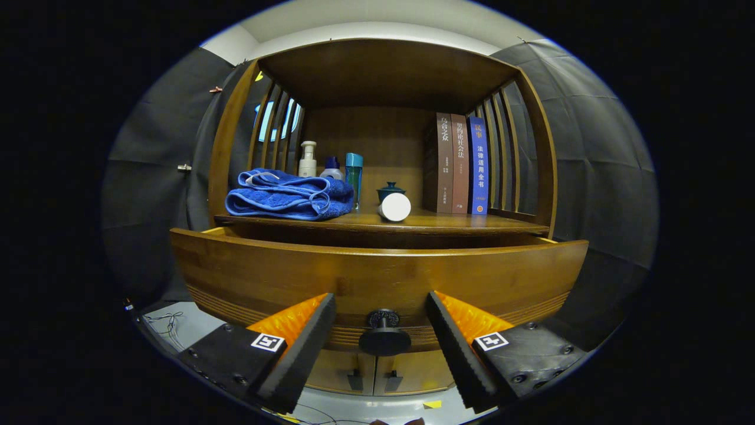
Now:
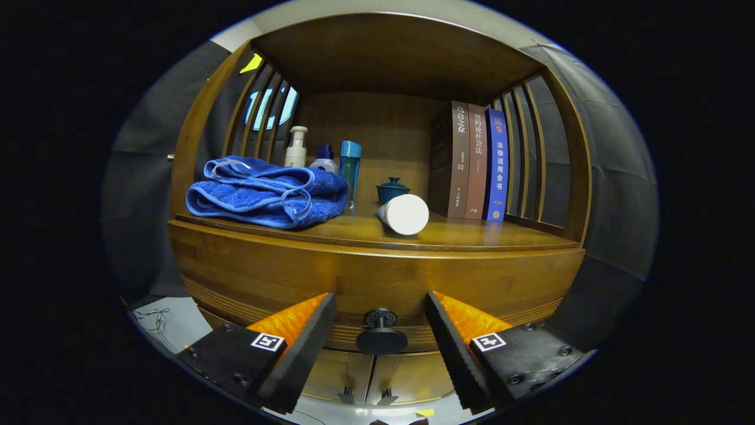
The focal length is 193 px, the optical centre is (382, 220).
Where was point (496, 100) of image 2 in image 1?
[479, 106]
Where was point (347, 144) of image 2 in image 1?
[350, 155]
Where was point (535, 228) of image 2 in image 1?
[513, 218]
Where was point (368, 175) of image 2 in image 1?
[370, 180]
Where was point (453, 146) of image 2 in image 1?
[438, 153]
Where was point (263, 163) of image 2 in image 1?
[283, 174]
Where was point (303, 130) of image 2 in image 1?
[312, 144]
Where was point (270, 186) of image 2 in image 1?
[297, 191]
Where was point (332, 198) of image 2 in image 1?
[341, 200]
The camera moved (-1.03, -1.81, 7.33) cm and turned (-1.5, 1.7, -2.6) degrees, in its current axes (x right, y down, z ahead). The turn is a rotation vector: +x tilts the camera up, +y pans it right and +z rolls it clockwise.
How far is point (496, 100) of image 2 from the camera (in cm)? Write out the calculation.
Match in image 1: (479, 106)
Lens distortion: too large to triangulate
Depth ≈ 33.0 cm
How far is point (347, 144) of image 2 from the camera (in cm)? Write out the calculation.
Match in image 1: (350, 155)
Lens distortion: too large to triangulate
Depth ≈ 32.2 cm
